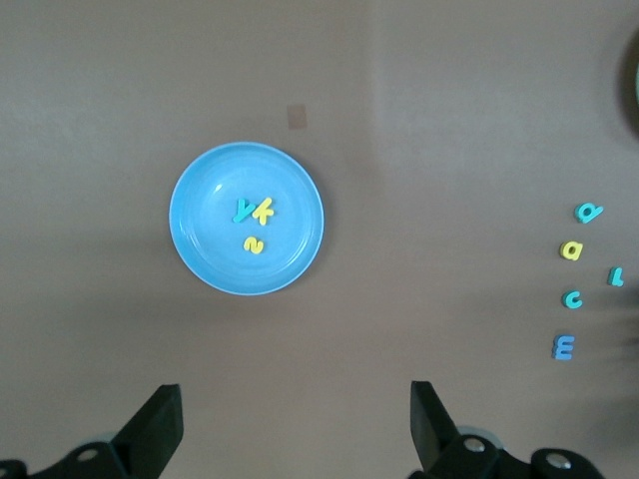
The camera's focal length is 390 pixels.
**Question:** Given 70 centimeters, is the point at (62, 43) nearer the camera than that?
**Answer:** Yep.

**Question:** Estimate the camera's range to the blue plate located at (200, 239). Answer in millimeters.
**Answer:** 514 millimeters.

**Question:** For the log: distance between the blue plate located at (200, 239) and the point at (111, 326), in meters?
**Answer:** 0.18 meters.

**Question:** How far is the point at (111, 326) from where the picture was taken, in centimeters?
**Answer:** 54 centimeters.

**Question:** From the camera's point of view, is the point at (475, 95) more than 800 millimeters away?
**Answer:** Nope.

